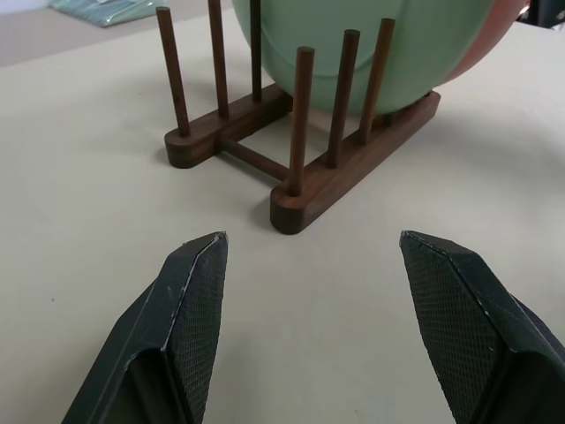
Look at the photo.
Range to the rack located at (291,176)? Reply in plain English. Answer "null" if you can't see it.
Seen from the camera, the rack located at (291,176) lies at a depth of 7.5 inches.
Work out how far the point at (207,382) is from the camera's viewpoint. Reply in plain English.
Looking through the camera, the point at (207,382) is about 3.0 inches away.
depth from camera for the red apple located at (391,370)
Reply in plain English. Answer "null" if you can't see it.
null
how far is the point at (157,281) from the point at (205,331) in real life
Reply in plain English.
The point at (205,331) and the point at (157,281) sit about 0.6 inches from each other.
